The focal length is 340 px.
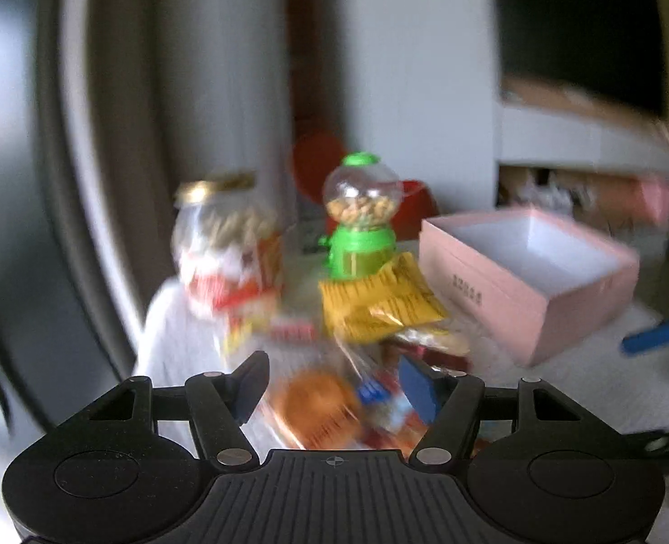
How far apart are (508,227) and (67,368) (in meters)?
0.825

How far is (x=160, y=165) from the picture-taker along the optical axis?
0.572 m

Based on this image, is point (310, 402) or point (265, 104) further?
point (265, 104)

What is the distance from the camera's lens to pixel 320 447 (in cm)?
18.0

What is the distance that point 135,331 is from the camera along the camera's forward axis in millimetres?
534

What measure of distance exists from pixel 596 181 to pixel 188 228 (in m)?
2.052

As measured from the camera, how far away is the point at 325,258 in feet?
1.502

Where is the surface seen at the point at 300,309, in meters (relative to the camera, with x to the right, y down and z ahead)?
(-0.036, 0.040, 0.359)

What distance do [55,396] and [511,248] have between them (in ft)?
3.064

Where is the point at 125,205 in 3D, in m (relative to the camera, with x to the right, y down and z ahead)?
(-0.345, -0.111, 0.475)

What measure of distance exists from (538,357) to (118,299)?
0.614 metres

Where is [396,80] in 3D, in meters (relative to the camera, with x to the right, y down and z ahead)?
(0.173, -0.540, 0.834)

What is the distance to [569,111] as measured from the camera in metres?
1.093

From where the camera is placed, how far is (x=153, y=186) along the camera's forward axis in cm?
53.3

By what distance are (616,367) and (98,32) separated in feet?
2.624

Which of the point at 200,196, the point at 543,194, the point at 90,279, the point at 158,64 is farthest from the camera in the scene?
the point at 543,194

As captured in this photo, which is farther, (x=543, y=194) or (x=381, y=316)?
(x=543, y=194)

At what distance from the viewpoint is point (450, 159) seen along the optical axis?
3.129ft

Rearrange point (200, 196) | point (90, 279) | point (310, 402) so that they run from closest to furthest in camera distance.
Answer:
point (310, 402) < point (200, 196) < point (90, 279)

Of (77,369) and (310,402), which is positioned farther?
(77,369)

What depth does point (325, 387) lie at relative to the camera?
20.3cm

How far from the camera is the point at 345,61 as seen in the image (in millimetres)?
876

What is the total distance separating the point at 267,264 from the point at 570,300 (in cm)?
29.3
